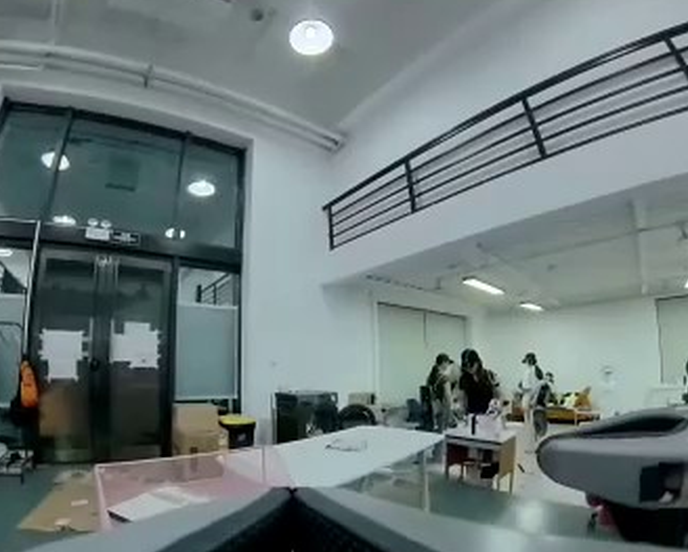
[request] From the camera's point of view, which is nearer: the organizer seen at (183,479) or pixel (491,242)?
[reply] The organizer seen at (183,479).
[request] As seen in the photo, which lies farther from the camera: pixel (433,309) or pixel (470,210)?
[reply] Pixel (433,309).
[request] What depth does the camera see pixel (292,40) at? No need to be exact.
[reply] Approximately 12 feet.
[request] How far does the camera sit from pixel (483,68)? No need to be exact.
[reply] Approximately 11 feet.
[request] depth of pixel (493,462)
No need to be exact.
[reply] Approximately 9 feet.
